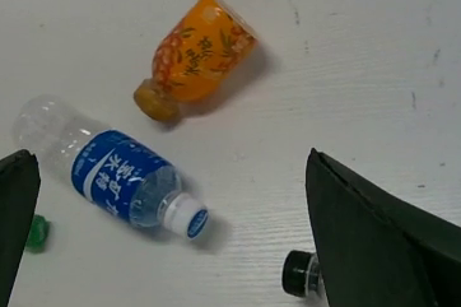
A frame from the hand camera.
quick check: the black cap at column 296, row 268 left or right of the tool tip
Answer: Right
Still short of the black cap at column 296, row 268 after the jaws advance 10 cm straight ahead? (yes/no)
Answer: No
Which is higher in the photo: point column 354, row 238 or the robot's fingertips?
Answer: The robot's fingertips
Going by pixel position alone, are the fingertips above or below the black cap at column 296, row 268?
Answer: Above
